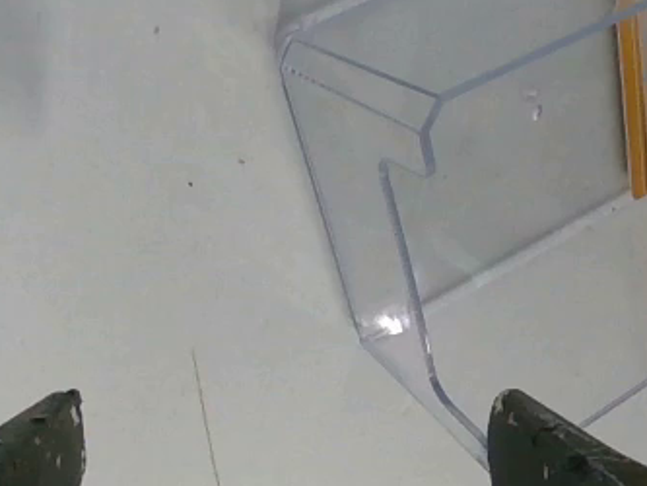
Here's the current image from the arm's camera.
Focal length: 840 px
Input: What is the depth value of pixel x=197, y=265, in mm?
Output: About 199 millimetres
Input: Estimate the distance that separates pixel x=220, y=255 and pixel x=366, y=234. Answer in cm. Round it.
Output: About 4 centimetres
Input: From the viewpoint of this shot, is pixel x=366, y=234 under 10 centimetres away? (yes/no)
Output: No
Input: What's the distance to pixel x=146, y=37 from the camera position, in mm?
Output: About 174 millimetres
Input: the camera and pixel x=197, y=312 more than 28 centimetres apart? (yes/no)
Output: No
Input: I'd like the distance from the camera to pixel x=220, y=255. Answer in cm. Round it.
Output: About 20 centimetres
